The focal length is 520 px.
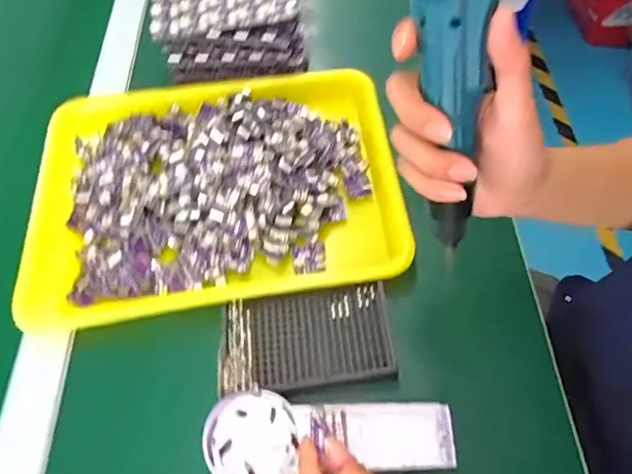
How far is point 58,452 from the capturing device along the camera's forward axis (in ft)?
1.51

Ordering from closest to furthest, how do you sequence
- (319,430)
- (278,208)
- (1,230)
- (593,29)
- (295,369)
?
(319,430) < (295,369) < (278,208) < (1,230) < (593,29)

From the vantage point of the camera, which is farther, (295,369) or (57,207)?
(57,207)

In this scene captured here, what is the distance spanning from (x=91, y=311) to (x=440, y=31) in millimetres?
355

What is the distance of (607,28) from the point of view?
4.836ft

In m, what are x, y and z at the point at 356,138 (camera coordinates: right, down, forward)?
(0.043, -0.102, 0.526)

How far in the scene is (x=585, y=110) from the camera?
5.136 ft

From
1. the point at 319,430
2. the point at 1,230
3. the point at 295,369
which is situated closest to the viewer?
the point at 319,430

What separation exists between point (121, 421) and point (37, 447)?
0.210 feet

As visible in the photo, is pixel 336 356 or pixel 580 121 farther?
pixel 580 121

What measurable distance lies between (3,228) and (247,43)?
657 mm

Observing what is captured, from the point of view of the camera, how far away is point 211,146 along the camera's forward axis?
0.49 metres

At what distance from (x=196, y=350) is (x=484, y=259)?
29.9 centimetres

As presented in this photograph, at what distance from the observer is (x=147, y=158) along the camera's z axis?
0.52m

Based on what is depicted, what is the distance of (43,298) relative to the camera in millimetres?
461

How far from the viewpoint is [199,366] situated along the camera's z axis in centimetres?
53.4

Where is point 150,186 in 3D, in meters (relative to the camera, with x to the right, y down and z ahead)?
(-0.155, -0.049, 0.507)

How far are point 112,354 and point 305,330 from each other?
19.3 cm

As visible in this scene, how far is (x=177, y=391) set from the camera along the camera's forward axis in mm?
519

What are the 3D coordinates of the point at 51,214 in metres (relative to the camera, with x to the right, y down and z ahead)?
(-0.248, -0.023, 0.515)

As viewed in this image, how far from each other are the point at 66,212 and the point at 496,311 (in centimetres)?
43.1

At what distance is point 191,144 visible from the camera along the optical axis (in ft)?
1.64

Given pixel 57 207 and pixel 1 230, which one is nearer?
pixel 57 207
